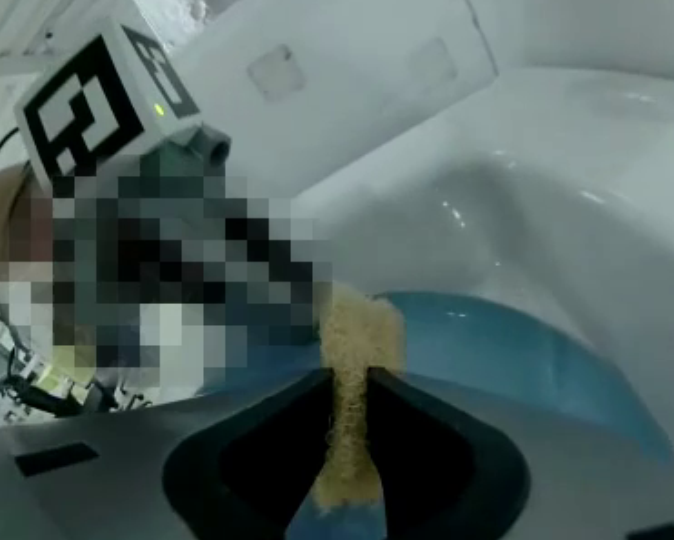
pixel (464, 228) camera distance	204 mm.
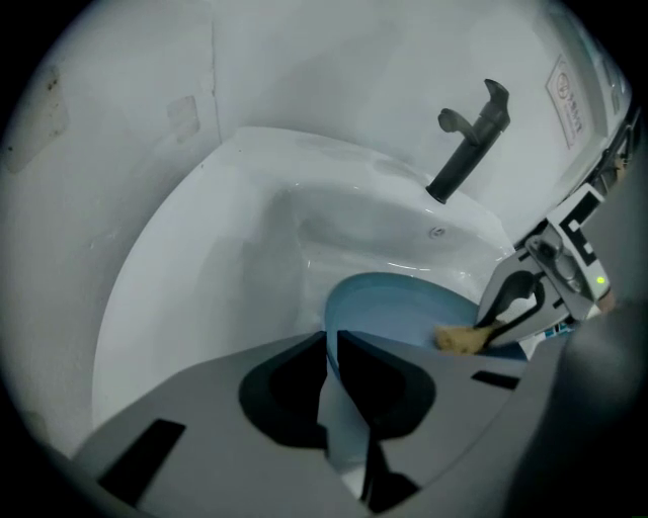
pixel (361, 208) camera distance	195 mm.
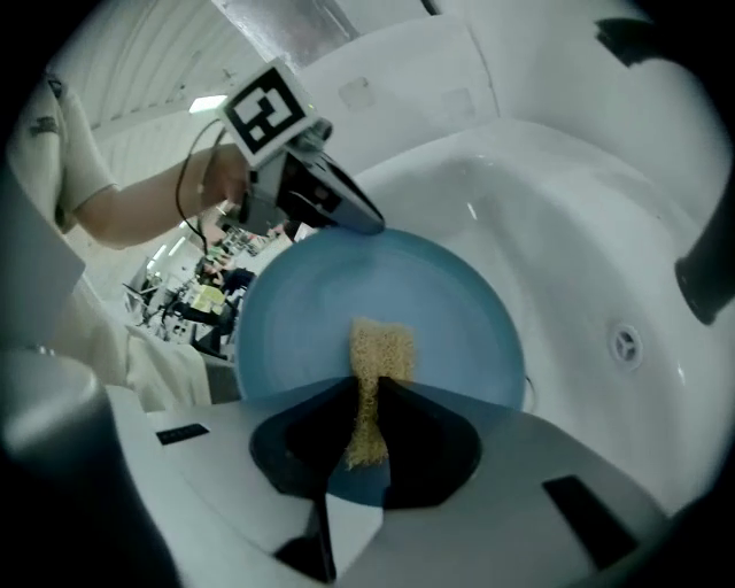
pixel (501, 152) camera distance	143 mm.
